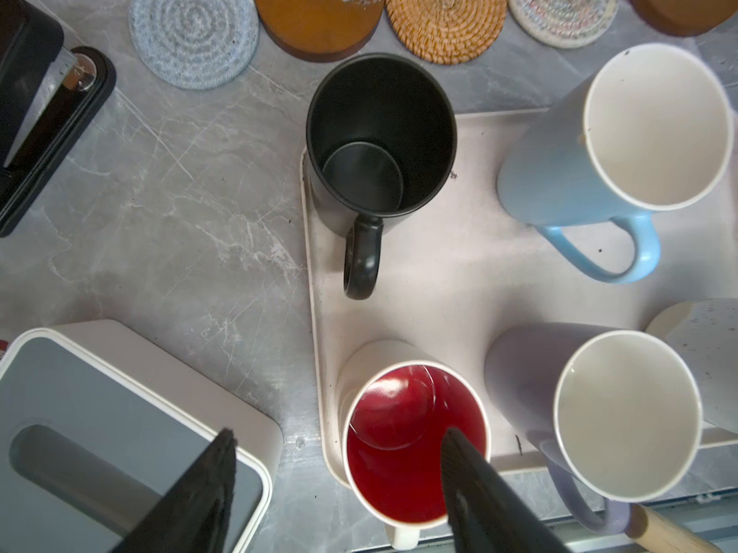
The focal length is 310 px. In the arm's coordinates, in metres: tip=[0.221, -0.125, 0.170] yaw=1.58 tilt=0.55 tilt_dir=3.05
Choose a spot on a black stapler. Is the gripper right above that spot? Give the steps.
Black stapler: pixel (13, 120)
Going straight down, the gripper lands at: (325, 356)
Offset right in the picture: about -0.215 m
Offset up in the picture: about 0.160 m
Picture right, in the arm's axes = (cos(yaw), sin(yaw)) = (cos(1.58), sin(1.58)) = (-0.009, 1.000)
Picture up, in the arm's axes = (-sin(yaw), cos(yaw)) = (-1.000, -0.009)
Move = offset right * picture right + offset up * picture up = -0.215 * (-0.009, 1.000) + 0.160 * (-1.000, -0.009) = (-0.158, -0.216) m
Goal = tip + move = (0.221, -0.125) + (-0.158, -0.216) = (0.063, -0.341) m
Length of the move = sqrt((-0.158)^2 + (-0.216)^2) = 0.268 m
Lined up (within 0.02 m)? 0.268 >= 0.02, so no
